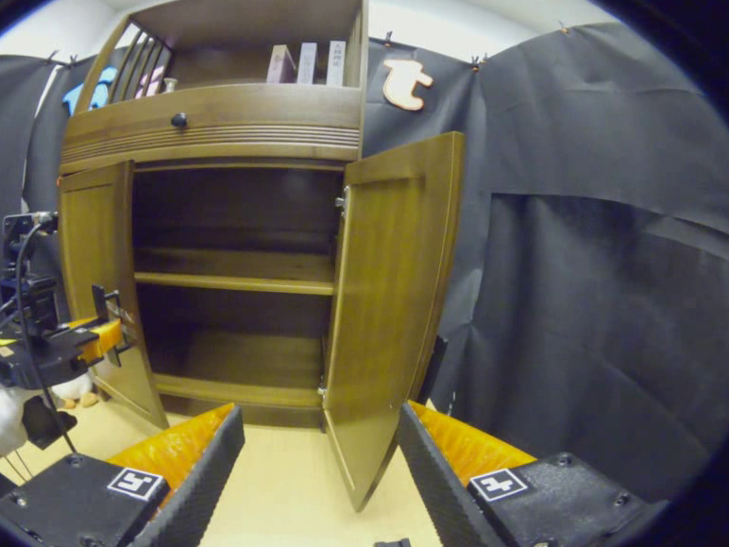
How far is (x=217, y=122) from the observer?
0.383 metres

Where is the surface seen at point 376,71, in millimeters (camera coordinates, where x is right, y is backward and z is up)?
(82, -911, 873)

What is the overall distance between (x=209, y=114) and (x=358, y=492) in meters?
0.688

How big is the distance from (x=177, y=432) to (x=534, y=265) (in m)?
0.991

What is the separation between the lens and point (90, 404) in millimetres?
455

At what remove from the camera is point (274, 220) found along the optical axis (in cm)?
77.5

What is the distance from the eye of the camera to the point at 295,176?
29.59 inches

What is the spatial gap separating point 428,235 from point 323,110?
346mm

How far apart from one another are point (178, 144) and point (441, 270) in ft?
1.486

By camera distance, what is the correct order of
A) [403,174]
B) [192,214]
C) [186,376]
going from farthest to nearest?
[192,214] → [186,376] → [403,174]

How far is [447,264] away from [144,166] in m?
0.494

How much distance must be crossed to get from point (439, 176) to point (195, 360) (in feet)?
2.355

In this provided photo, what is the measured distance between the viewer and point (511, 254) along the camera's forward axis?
38.38 inches

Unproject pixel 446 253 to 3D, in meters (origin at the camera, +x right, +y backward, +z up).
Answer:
(0.054, -0.193, 0.015)

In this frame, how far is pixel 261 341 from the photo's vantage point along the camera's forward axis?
0.789 meters

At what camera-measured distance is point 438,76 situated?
97.2 cm

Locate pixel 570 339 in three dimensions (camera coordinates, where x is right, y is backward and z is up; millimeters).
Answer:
(590, -689, -192)

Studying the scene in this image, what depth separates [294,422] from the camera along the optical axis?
1.986ft

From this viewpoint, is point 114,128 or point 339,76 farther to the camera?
point 339,76

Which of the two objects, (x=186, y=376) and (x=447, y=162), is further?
(x=186, y=376)

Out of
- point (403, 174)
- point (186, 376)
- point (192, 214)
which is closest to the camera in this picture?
point (403, 174)

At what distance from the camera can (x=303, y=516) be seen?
34.8cm
